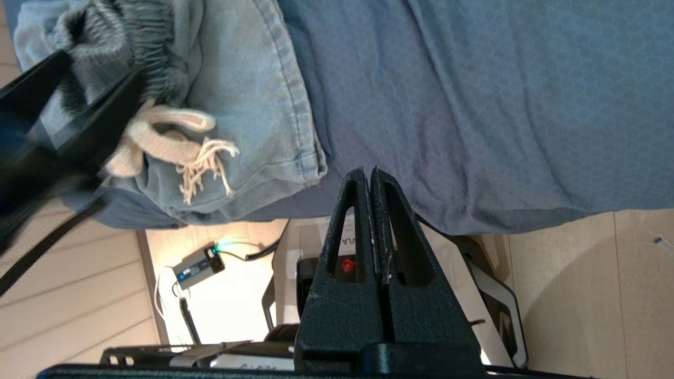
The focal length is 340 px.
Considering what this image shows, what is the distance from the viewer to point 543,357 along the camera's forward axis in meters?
0.81

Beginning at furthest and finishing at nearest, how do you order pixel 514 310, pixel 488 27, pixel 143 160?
1. pixel 514 310
2. pixel 143 160
3. pixel 488 27

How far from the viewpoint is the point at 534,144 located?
0.25 meters

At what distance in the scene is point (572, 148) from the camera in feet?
0.79

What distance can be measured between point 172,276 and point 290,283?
2.640 feet

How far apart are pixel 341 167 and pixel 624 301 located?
0.76m

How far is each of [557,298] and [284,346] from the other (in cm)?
64.2

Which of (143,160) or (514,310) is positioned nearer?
(143,160)

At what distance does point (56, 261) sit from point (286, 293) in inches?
37.54

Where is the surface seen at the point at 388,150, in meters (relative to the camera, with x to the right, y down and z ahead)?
(0.045, -0.034, 0.295)

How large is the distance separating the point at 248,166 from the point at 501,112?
0.22 metres

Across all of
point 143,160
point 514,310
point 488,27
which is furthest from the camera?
point 514,310

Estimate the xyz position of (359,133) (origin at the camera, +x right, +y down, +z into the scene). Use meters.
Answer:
(0.020, -0.050, 0.300)

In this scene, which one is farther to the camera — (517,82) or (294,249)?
(294,249)

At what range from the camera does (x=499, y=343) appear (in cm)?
60.9

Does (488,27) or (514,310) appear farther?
(514,310)

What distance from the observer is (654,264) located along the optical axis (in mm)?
663

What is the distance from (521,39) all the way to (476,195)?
12.1 centimetres

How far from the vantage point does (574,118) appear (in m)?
0.23

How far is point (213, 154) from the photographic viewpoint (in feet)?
1.03

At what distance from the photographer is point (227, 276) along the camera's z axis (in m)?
1.24

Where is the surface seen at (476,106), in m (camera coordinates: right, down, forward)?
(0.104, -0.062, 0.251)

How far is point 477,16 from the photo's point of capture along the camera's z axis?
235mm
